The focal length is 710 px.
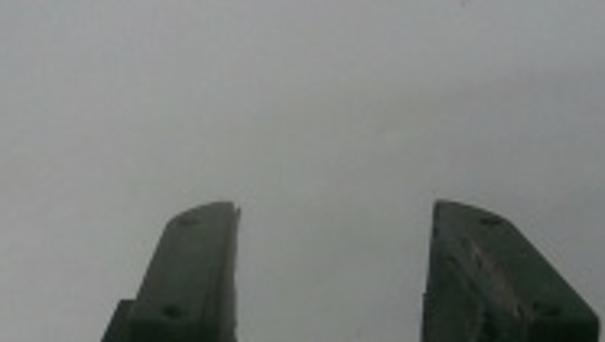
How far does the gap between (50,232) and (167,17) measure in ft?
0.247

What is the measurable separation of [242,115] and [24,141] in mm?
69

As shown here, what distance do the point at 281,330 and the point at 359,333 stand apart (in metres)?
0.017

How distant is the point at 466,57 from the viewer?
0.578 feet

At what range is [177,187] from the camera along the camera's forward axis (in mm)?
179

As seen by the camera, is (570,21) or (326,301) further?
(570,21)

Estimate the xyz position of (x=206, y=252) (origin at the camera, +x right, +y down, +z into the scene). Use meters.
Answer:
(-0.012, 0.010, 0.089)

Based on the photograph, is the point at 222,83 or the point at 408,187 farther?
the point at 222,83

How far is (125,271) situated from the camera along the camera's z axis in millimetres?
170

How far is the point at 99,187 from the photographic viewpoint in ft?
0.615

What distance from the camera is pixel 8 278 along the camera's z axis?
0.179 meters

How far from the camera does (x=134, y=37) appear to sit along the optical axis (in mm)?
216

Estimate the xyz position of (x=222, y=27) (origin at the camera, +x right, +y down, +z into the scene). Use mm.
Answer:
(-23, -41, 207)

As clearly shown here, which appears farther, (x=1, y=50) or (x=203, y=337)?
(x=1, y=50)

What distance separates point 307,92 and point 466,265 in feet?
0.336

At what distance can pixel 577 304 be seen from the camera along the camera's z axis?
0.242 feet

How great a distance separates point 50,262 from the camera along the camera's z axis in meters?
0.178

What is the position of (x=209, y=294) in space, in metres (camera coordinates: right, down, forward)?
(-0.011, 0.014, 0.079)

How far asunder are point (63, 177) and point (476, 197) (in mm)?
111

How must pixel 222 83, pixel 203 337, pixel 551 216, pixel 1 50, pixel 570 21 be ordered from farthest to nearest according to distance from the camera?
pixel 1 50 → pixel 222 83 → pixel 570 21 → pixel 551 216 → pixel 203 337

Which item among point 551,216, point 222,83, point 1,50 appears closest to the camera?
point 551,216

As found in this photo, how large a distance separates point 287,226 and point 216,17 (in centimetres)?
7.7

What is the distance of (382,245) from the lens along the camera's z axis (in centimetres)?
15.4
